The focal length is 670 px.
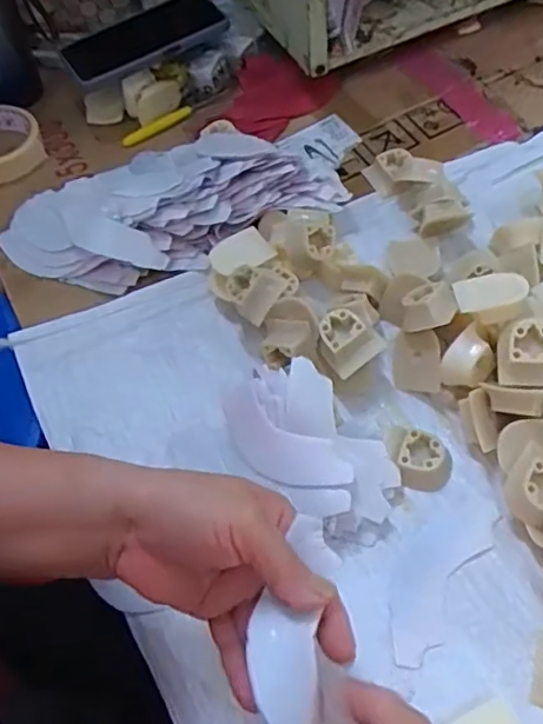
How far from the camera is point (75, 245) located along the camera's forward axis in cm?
55.6

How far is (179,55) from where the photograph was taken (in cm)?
65.5

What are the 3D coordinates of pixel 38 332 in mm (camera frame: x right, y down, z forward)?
(-186, -24, 540)

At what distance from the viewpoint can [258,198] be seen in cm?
55.9

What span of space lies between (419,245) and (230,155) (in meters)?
0.181

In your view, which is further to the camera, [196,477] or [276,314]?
[276,314]

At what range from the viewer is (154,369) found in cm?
52.9

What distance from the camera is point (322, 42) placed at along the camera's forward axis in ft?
2.017

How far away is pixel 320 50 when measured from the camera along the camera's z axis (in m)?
0.620

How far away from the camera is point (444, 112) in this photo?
657 mm

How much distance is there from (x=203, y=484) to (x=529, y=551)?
0.767 ft

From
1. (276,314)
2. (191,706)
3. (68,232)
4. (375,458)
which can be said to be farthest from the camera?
(68,232)

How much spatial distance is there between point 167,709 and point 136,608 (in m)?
0.061

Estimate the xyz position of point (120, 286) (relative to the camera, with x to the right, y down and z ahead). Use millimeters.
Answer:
(-127, -64, 564)

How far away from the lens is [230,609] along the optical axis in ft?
1.178

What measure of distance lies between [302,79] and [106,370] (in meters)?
0.384

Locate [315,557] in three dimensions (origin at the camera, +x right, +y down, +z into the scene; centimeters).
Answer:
(2.3, 9.9, 34.6)

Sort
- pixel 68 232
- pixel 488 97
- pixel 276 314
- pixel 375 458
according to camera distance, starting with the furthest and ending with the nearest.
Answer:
pixel 488 97 → pixel 68 232 → pixel 276 314 → pixel 375 458

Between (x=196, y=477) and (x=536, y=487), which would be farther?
(x=536, y=487)

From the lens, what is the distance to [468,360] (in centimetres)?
46.7

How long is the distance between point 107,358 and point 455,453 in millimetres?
276

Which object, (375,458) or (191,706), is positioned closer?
(191,706)

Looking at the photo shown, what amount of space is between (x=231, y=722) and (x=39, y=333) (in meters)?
0.314
